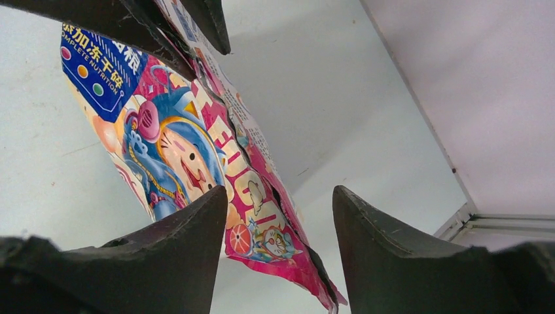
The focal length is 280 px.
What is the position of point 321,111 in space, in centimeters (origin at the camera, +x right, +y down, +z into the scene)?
(7.5, -8.4, 51.7)

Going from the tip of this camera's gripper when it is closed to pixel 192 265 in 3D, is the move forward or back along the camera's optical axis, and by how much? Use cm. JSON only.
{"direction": "back", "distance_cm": 5.7}

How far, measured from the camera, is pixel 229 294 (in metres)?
0.409

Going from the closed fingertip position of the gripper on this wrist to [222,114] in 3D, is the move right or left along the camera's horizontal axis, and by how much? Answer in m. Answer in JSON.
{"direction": "left", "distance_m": 0.033}

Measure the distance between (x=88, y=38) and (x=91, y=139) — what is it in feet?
0.627

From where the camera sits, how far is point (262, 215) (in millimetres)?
172

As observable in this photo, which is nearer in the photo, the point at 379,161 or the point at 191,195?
the point at 191,195

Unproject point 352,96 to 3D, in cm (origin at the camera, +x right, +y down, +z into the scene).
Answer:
(14.1, -11.9, 54.9)

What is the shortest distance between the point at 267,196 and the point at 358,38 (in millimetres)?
522

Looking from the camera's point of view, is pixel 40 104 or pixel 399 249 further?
pixel 40 104

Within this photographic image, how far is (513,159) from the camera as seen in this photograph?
1.715 feet

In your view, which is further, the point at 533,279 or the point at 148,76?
the point at 148,76

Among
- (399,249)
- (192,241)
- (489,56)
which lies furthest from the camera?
(489,56)

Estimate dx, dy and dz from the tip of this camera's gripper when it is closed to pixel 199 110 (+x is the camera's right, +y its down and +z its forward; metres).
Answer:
(-0.052, -0.048, 0.034)

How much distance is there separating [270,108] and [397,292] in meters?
0.433

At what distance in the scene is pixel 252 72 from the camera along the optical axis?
1.578 ft

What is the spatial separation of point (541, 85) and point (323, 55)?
355mm

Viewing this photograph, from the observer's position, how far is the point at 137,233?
88 mm

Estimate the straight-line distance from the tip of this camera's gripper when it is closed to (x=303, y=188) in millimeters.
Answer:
334

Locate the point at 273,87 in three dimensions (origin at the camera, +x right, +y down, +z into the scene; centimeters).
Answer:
(-1.1, -12.0, 49.0)

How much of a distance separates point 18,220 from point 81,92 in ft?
0.671

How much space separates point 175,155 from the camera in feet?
0.739

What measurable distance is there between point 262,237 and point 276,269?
2.4 centimetres

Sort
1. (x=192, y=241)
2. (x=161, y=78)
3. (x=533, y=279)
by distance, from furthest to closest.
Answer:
(x=161, y=78)
(x=192, y=241)
(x=533, y=279)

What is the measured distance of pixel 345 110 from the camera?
0.537m

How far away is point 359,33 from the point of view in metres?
0.584

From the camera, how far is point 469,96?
1.756 ft
